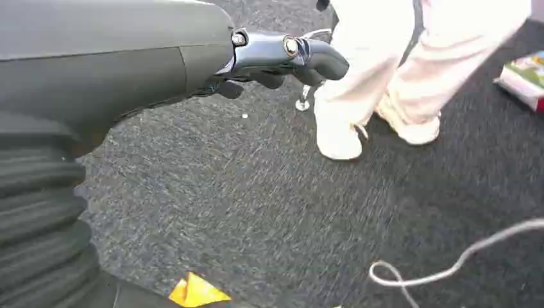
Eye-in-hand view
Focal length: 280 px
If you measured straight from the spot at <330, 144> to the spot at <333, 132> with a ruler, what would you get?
They're about 0.04 m apart.

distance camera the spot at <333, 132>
Its depth is about 0.82 m.

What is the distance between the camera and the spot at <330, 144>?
Estimated at 0.83 m.

